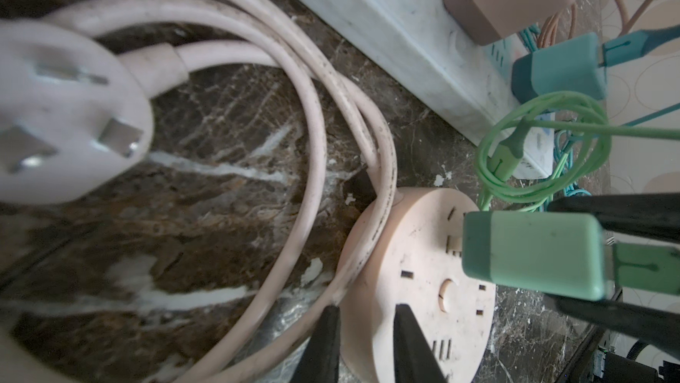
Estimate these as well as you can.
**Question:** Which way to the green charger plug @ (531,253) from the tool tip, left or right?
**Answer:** right

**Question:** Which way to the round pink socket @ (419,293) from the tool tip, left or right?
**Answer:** right

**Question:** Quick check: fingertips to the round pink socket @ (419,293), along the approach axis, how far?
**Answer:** 0.018 m

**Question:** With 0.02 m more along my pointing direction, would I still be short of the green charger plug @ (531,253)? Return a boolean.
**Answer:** false

